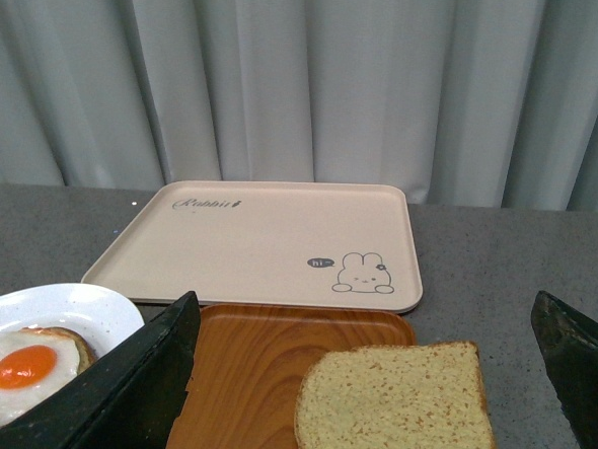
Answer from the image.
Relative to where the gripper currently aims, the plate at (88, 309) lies 24.2 cm left and 21.2 cm down.
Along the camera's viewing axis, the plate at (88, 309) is 39.4 cm out.
